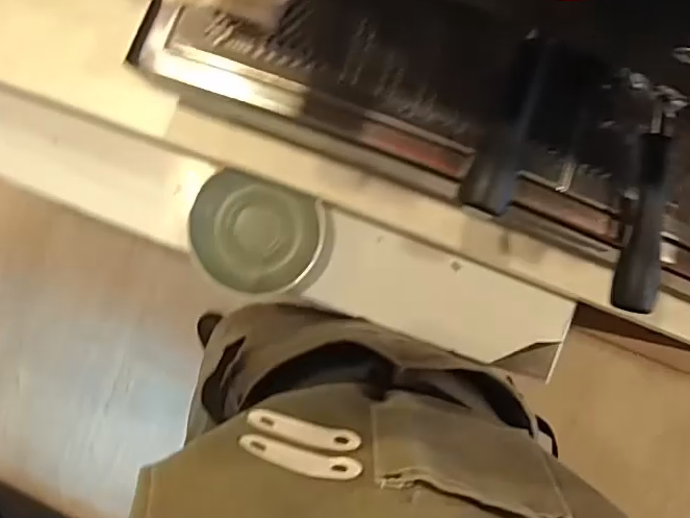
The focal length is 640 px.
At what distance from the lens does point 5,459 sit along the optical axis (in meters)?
1.514

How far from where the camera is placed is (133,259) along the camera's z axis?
1503 millimetres

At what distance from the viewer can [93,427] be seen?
1.512 metres

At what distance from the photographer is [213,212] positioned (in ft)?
2.145

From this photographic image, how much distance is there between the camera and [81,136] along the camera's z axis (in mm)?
700

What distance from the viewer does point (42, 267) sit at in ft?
4.914

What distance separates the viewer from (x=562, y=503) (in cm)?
32.3

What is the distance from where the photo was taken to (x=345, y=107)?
47.7 cm
